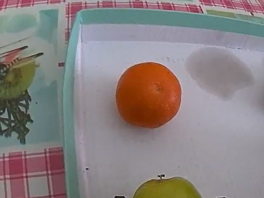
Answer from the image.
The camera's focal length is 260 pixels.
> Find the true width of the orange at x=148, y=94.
Probably around 3.8 cm.
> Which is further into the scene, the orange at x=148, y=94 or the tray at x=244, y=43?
It would be the tray.
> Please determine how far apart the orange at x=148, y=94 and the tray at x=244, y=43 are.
That's roughly 12.7 cm.
